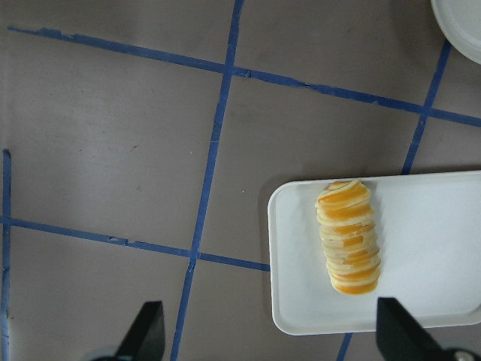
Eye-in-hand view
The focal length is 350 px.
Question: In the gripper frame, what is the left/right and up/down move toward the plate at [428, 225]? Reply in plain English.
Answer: In the gripper's own frame, pointing the fingers straight at the plate at [428, 225] calls for a shift of 0.22 meters right and 0.03 meters down.

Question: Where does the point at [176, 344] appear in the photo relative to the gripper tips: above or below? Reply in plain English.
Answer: The point at [176, 344] appears below the gripper tips in the photo.

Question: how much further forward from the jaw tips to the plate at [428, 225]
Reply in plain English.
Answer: 0.28 meters from the fingertips.

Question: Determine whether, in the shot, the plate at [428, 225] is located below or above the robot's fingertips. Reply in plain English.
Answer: The plate at [428, 225] appears above the robot's fingertips in the shot.

